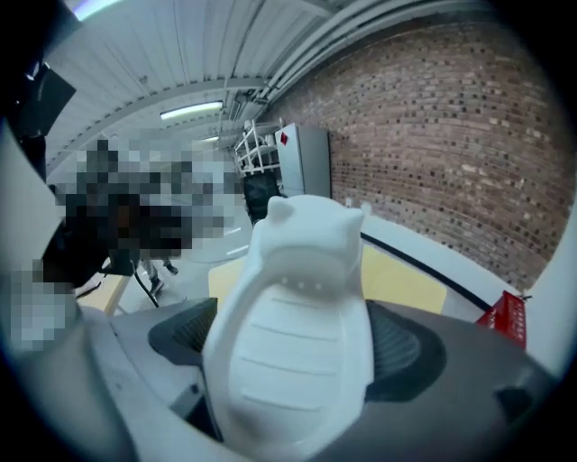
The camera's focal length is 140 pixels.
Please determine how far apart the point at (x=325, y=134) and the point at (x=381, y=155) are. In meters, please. I'd say 0.792 meters.
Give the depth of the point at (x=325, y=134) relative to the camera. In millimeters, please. Around 1520 millimeters.
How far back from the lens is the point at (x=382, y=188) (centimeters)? 127.3 centimeters, roughly.
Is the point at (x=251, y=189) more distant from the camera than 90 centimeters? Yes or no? Yes.
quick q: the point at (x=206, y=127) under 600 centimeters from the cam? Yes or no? Yes.
